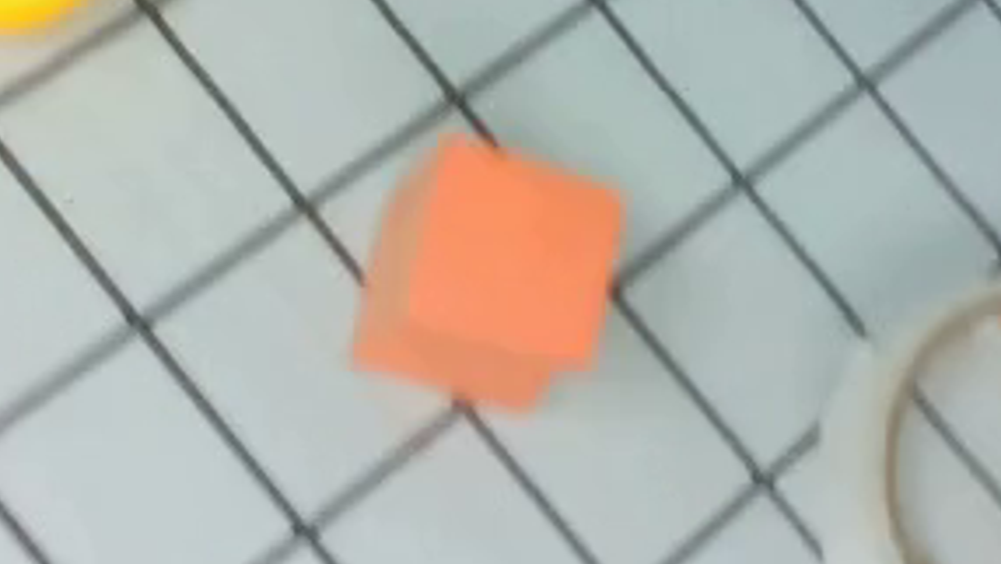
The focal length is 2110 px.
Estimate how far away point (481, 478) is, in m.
0.395
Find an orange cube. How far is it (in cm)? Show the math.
Pixel: (502, 246)
Edges: (454, 395), (529, 158)
Span in pixels = √((529 - 454)² + (395 - 158)²) = 249 px
True span ≈ 4.8 cm
Distance from the camera = focal length · true span / span in pixels = 2110 · 4.8 / 249 = 40.7 cm
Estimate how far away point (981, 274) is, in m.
0.449
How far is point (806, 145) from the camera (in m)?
0.444
